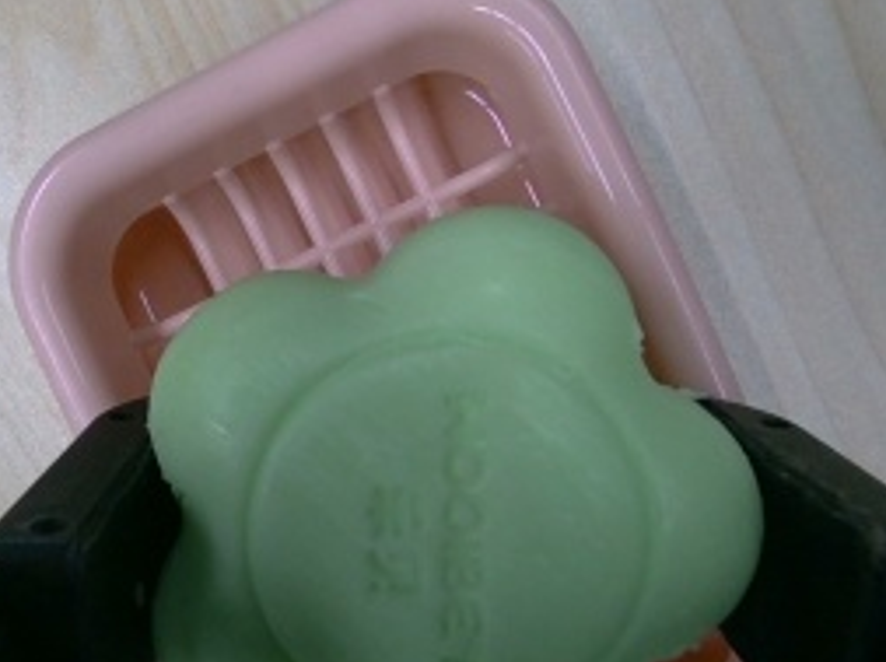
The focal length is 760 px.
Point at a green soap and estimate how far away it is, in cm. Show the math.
Position in the image: (471, 534)
Edge pixels: (185, 513), (759, 503)
Span in pixels = sqrt((759 - 185)^2 + (513 - 503)^2) = 574 px
Physical span ≈ 5.7 cm
Distance from the camera = focal length * physical span / span in pixels = 760 * 5.7 / 574 = 7.5 cm
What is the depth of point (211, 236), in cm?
11.8
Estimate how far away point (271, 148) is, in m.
0.109
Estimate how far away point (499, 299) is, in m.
0.071
